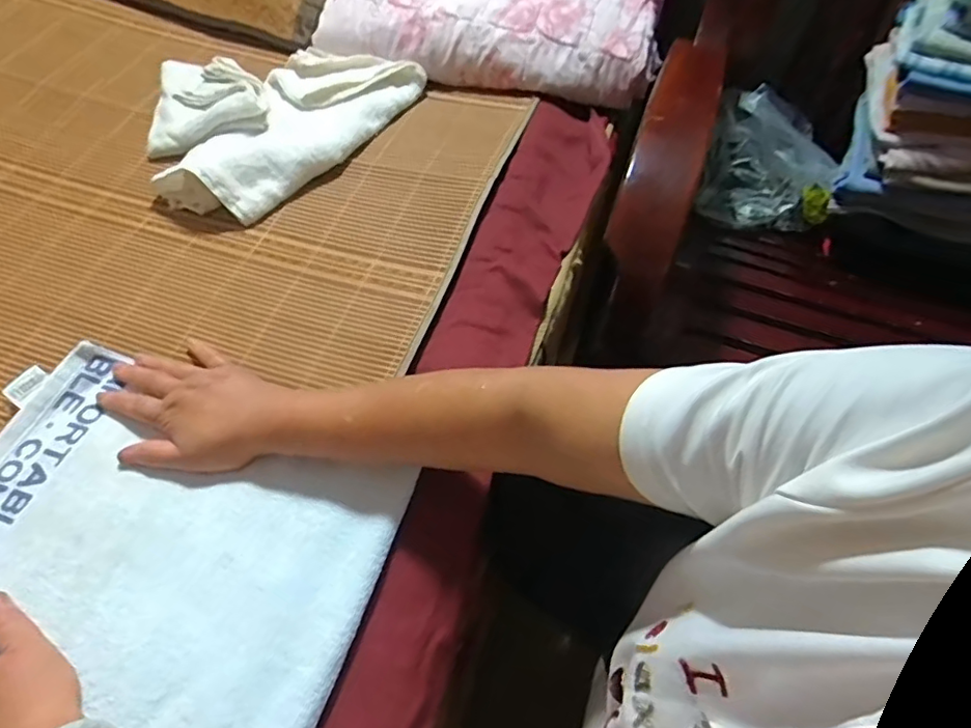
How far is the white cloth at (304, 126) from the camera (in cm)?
74.7
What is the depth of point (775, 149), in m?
0.80
